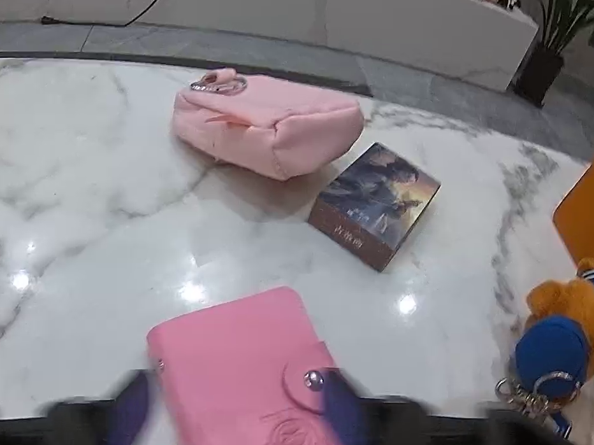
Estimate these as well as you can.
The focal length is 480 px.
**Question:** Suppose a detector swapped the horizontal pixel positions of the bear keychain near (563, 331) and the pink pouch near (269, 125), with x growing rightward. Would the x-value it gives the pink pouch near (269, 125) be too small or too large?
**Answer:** too large

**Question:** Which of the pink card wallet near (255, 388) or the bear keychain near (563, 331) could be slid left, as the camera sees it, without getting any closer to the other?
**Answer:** the pink card wallet

